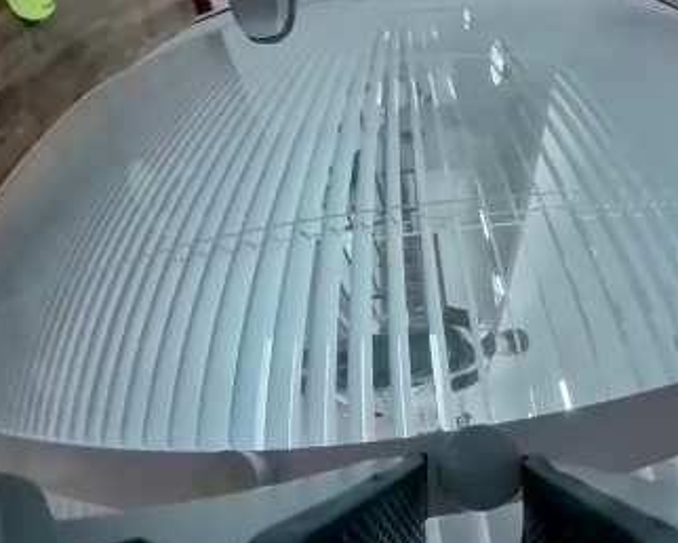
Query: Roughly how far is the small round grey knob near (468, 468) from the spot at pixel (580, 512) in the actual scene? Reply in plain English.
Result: Straight line: 4.5 centimeters.
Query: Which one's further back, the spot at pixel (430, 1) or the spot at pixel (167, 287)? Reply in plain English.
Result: It would be the spot at pixel (430, 1).
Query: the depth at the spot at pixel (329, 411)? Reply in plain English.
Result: 17.0 centimeters from the camera.
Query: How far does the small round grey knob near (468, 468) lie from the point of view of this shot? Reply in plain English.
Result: About 9.2 centimeters.
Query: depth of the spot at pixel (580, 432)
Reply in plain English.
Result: Depth: 10.3 centimeters.
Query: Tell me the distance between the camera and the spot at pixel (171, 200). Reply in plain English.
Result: Approximately 34.0 centimeters.
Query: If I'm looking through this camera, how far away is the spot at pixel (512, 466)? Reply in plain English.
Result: I'd say 8.6 centimeters.
